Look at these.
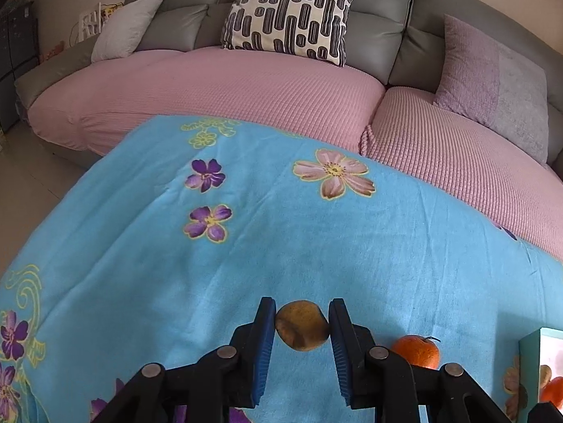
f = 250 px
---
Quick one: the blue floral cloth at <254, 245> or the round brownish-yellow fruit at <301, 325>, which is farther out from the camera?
the blue floral cloth
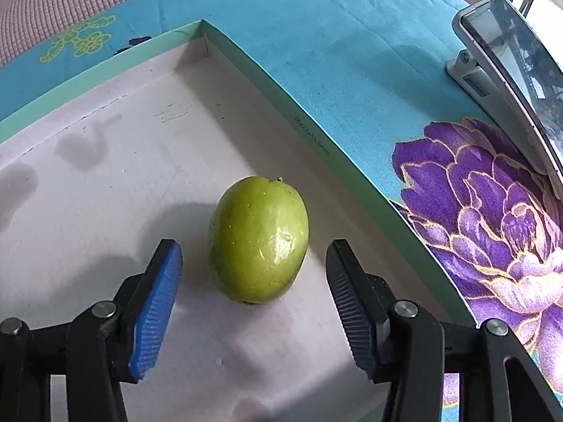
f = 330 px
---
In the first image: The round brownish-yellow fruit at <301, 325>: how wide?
0.023 m
